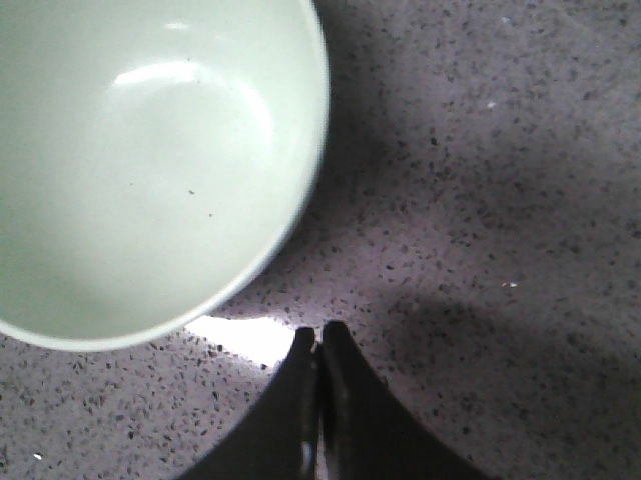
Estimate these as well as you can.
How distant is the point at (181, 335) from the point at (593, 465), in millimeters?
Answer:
Just about 144 mm.
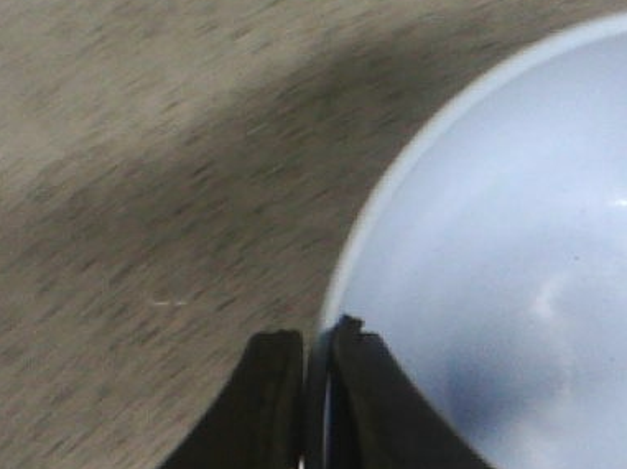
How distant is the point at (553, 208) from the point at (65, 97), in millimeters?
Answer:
Just about 161 mm.
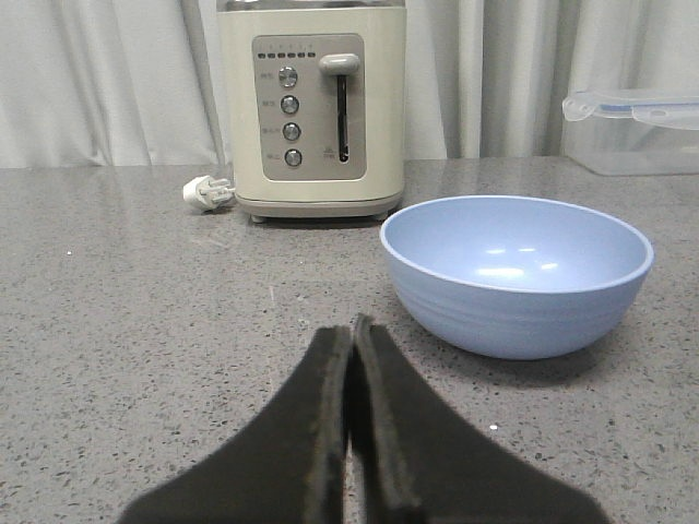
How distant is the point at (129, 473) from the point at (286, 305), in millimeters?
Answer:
Just about 140 mm.
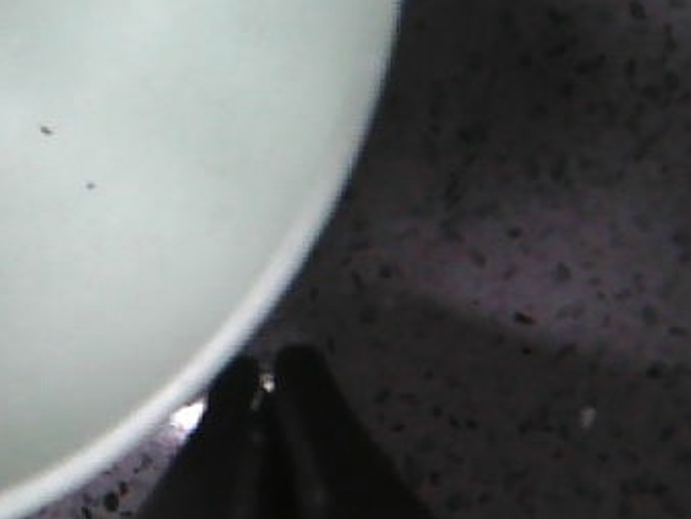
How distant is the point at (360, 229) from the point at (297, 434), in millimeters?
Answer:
Just about 63 mm.
